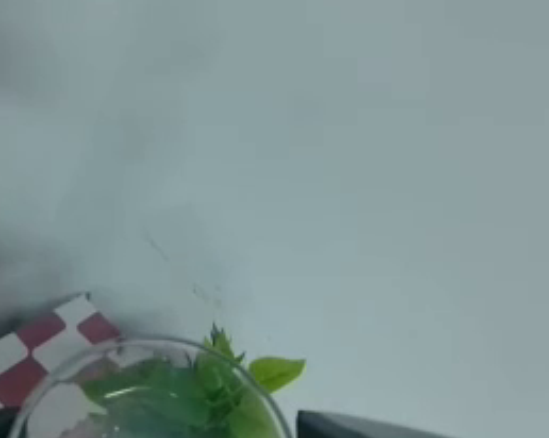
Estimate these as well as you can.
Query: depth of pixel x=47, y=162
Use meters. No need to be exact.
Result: 0.50 meters.
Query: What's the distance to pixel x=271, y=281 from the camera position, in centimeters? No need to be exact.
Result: 48 centimeters.
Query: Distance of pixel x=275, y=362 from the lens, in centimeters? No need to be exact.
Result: 23 centimeters.
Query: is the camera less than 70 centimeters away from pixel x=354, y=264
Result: Yes.
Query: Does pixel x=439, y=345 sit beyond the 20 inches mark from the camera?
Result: No.
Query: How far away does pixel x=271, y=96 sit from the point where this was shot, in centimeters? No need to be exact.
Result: 47 centimeters.
